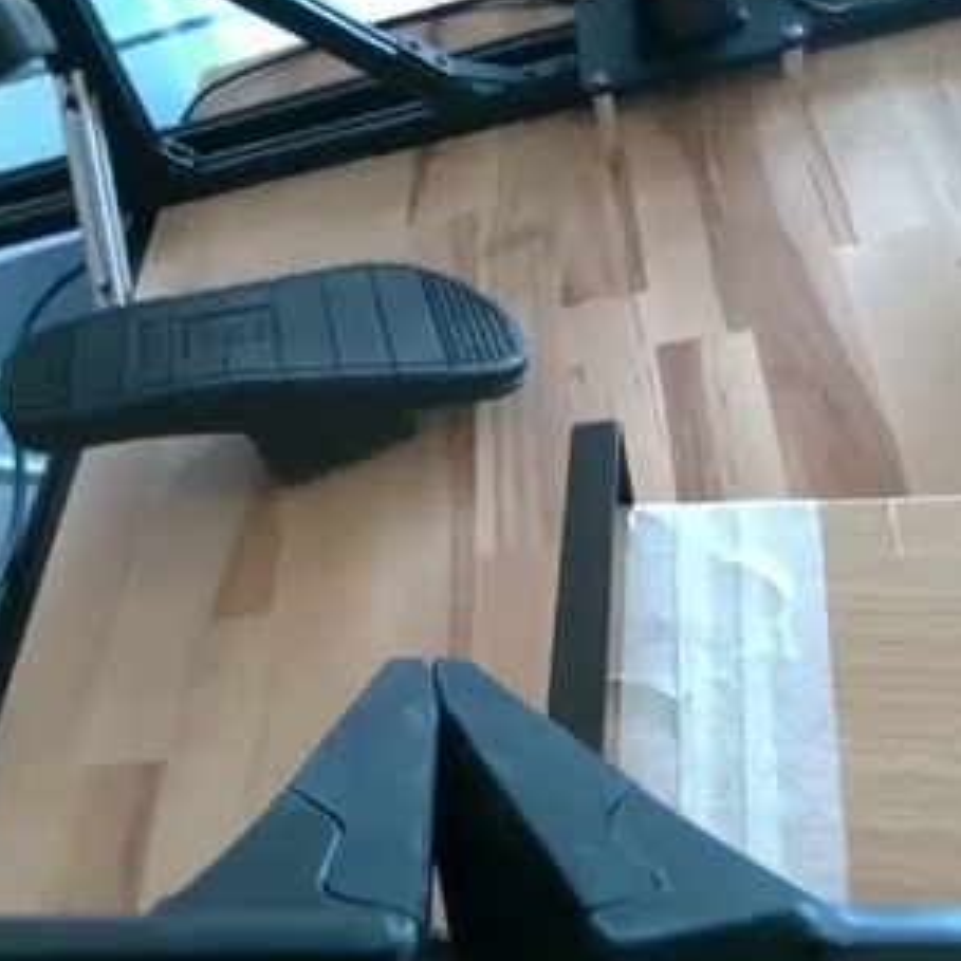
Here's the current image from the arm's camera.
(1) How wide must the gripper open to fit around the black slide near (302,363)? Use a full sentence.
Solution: Side to side, the width of the black slide near (302,363) is about 9.6 centimetres.
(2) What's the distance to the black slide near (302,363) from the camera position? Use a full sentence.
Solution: The z-distance from the camera to the black slide near (302,363) is 47.1 centimetres.
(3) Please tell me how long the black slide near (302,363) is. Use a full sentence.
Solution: Physically, the black slide near (302,363) is about 24.3 centimetres in length.
